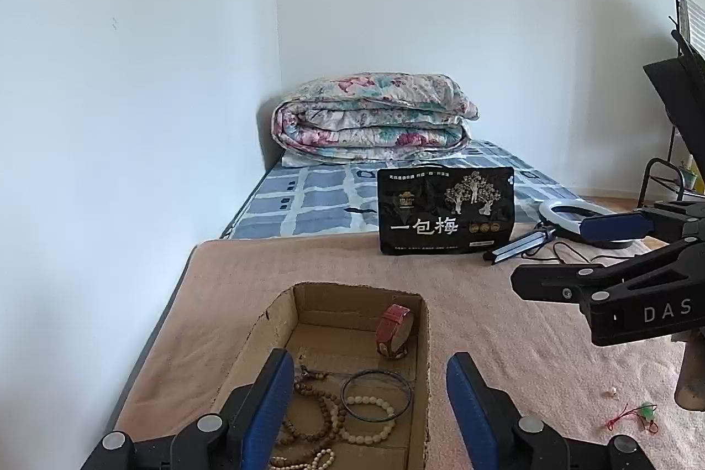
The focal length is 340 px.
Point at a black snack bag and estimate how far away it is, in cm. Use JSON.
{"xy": [447, 217], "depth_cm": 55.6}
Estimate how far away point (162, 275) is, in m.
0.473
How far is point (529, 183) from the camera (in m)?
1.011
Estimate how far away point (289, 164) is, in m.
1.167
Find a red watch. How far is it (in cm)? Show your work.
Position in the image: (394, 330)
Edges: (387, 359), (399, 304)
Apparent span = sqrt((399 - 387)^2 + (359 - 304)^2) = 56 px
Real span: about 6.3 cm
Distance from the camera = focal length * real span / apparent span = 340 * 6.3 / 56 = 38.2 cm
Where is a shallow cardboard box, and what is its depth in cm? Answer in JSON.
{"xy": [278, 318], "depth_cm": 38.6}
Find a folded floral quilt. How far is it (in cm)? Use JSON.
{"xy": [372, 115], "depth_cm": 111.9}
